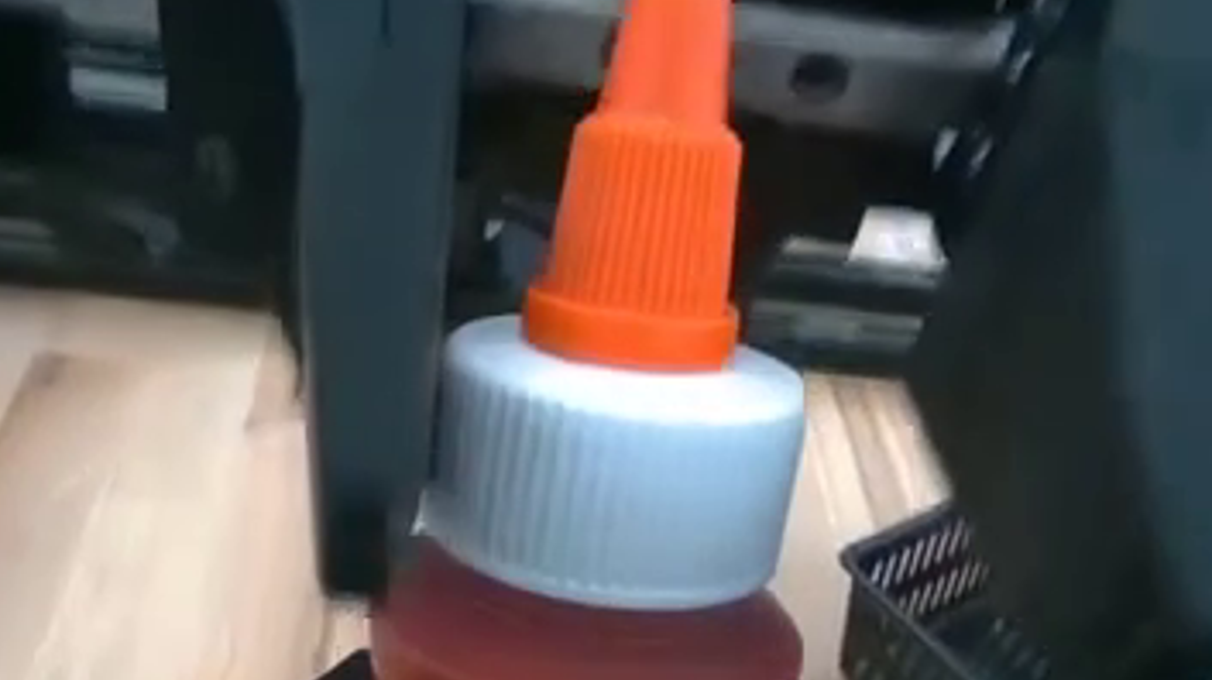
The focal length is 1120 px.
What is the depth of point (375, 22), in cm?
8.3
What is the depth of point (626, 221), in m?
0.075
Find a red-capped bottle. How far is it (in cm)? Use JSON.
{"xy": [585, 633], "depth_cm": 7.7}
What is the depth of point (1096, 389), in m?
0.075
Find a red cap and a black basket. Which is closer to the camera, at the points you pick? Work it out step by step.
Red cap: at (630, 307), depth ≈ 7.6 cm
Black basket: at (942, 667), depth ≈ 32.9 cm
Compare the depths: 7.6 < 32.9
Closer: red cap
